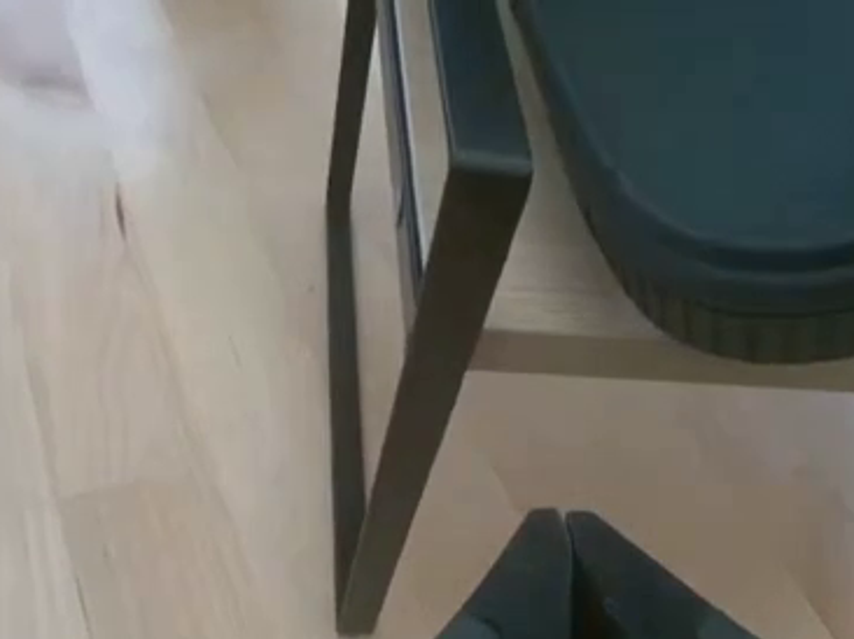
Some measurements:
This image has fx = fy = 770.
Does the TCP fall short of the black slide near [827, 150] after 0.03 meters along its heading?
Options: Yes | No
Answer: Yes
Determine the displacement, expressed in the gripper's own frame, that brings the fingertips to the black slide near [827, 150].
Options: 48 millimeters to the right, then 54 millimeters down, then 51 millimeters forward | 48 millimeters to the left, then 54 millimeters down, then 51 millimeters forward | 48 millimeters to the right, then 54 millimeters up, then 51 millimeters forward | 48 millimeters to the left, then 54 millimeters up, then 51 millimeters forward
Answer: 48 millimeters to the right, then 54 millimeters up, then 51 millimeters forward
